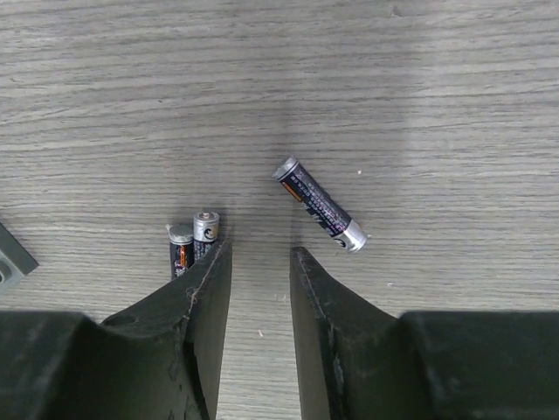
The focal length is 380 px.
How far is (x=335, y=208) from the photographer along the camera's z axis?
13.5 cm

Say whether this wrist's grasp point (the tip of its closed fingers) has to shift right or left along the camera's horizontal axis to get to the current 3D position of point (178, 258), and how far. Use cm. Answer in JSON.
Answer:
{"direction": "left", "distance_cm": 3.3}

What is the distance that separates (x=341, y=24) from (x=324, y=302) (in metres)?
0.086

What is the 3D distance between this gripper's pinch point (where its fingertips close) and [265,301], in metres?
0.026

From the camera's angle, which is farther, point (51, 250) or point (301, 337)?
point (51, 250)

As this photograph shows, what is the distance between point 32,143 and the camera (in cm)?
14.5

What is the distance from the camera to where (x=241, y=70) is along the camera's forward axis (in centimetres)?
12.7

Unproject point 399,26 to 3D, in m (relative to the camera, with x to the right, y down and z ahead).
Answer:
(0.037, -0.057, 0.118)

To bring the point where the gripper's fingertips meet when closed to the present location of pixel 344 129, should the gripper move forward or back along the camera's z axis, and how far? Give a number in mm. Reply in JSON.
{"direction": "back", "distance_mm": 18}

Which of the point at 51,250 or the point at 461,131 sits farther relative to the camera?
the point at 51,250

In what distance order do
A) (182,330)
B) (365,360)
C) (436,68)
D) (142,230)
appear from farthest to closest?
1. (142,230)
2. (436,68)
3. (182,330)
4. (365,360)

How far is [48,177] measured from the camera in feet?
0.492

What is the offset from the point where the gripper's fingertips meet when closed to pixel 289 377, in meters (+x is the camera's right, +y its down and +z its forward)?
(0.013, 0.062, 0.029)

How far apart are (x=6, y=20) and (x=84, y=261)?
3.80 inches

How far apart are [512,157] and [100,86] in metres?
0.146

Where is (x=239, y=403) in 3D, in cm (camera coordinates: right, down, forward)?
(-2.0, 9.8, 18.9)

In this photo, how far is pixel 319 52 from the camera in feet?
0.403

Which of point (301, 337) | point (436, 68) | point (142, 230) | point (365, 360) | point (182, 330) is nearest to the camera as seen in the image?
point (365, 360)

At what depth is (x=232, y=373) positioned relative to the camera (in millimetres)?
181

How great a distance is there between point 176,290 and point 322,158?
7.0 centimetres

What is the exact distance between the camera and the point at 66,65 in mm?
132

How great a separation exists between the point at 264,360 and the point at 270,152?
0.099 meters

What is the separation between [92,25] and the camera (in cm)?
12.6

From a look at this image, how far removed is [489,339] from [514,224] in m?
0.123

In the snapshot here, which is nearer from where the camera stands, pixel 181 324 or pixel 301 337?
pixel 181 324

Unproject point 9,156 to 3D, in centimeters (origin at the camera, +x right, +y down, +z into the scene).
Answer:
(-11.0, -2.2, 14.8)

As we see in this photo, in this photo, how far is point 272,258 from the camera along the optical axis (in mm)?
154
